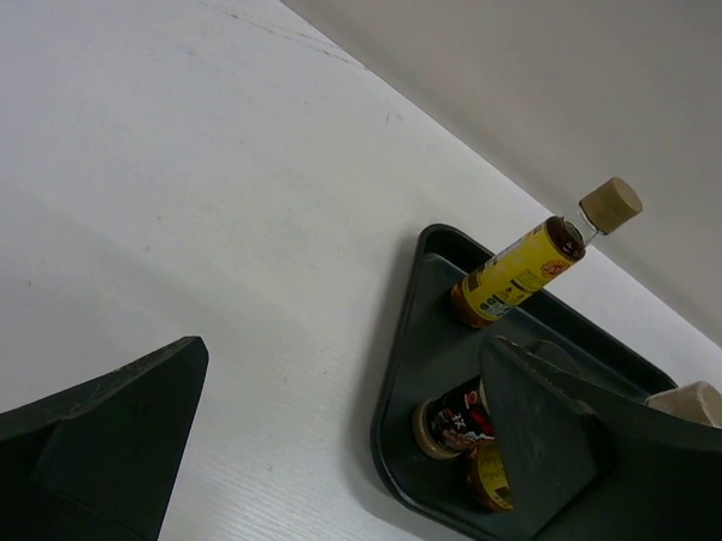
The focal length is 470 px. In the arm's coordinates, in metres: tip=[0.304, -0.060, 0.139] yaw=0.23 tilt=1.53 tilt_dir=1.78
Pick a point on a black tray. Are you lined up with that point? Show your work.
Black tray: at (435, 351)
Where the gripper would land if it went straight down: (212, 458)
Error right in the picture ≈ 0.151 m
Error up in the picture ≈ 0.103 m
Picture right, in the arm's axes = (cos(yaw), sin(yaw)) = (cos(0.23), sin(0.23)) = (0.974, 0.228)
Picture up, in the arm's axes = (-sin(yaw), cos(yaw)) = (-0.228, 0.974)
Move = error right · picture right + error up · picture up = 0.151 · (0.974, 0.228) + 0.103 · (-0.228, 0.974) = (0.124, 0.135) m
New position = tip + move = (0.304, -0.060) + (0.124, 0.135) = (0.428, 0.075) m
Length of the move = √(0.124² + 0.135²) = 0.183 m
Lined up (within 0.02 m)? 0.183 ≥ 0.02, so no
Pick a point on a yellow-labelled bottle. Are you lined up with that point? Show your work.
Yellow-labelled bottle: at (552, 247)
Where the gripper would land if it went straight down: (212, 458)
Error right in the picture ≈ 0.174 m
Error up in the picture ≈ 0.140 m
Picture right, in the arm's axes = (cos(yaw), sin(yaw)) = (cos(0.23), sin(0.23)) = (0.974, 0.228)
Picture up, in the arm's axes = (-sin(yaw), cos(yaw)) = (-0.228, 0.974)
Move = error right · picture right + error up · picture up = 0.174 · (0.974, 0.228) + 0.140 · (-0.228, 0.974) = (0.138, 0.176) m
New position = tip + move = (0.304, -0.060) + (0.138, 0.176) = (0.442, 0.116) m
Length of the move = √(0.138² + 0.176²) = 0.224 m
Lined up (within 0.02 m)? 0.224 ≥ 0.02, so no
